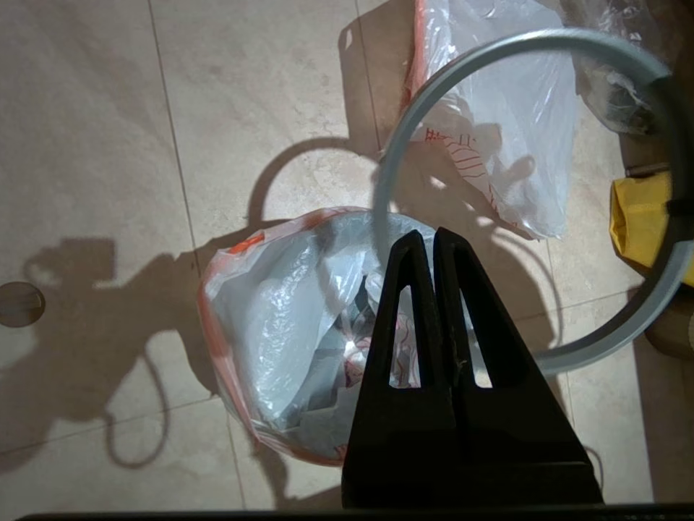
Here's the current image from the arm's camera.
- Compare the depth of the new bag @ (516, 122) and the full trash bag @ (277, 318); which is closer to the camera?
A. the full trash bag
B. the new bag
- A
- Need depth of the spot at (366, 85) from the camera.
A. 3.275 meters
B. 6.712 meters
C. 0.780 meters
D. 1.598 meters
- C
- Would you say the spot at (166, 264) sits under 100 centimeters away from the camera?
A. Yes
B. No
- A
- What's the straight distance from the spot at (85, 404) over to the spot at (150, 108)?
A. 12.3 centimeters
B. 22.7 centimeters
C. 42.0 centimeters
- C
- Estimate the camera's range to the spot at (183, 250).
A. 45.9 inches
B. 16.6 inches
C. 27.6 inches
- C
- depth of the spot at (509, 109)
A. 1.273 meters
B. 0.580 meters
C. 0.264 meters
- B
